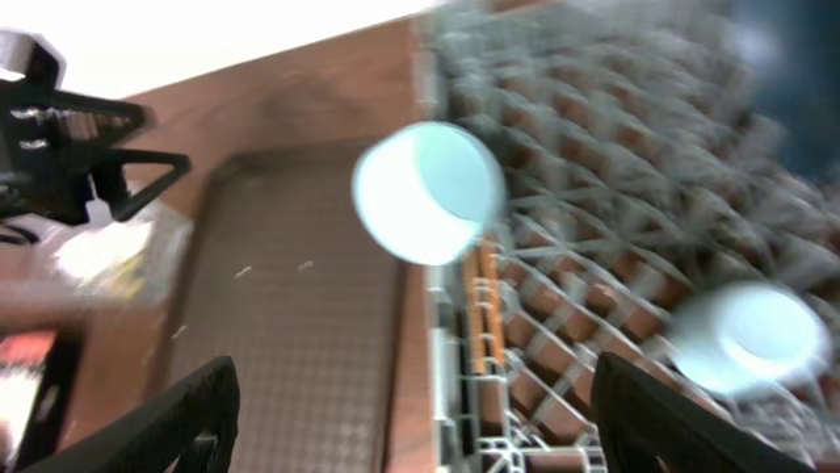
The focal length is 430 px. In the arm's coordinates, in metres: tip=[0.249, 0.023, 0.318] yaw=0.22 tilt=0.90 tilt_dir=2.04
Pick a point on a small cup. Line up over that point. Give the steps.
Small cup: at (748, 334)
Where the gripper would land: (526, 420)
Gap right in the picture ≈ 0.146 m
Gap up in the picture ≈ 0.046 m
Picture right, in the arm's axes = (cos(yaw), sin(yaw)) = (cos(0.22), sin(0.22)) = (0.976, 0.218)
Picture up, in the arm's axes = (-sin(yaw), cos(yaw)) = (-0.218, 0.976)
Move = gap right × picture right + gap up × picture up = 0.146 × (0.976, 0.218) + 0.046 × (-0.218, 0.976) = (0.132, 0.077) m
New position = tip + move = (0.249, 0.023) + (0.132, 0.077) = (0.381, 0.100) m
Distance to move = √(0.132² + 0.077²) = 0.153 m
Already lined up (within 0.02 m)? 0.153 ≥ 0.02, so no
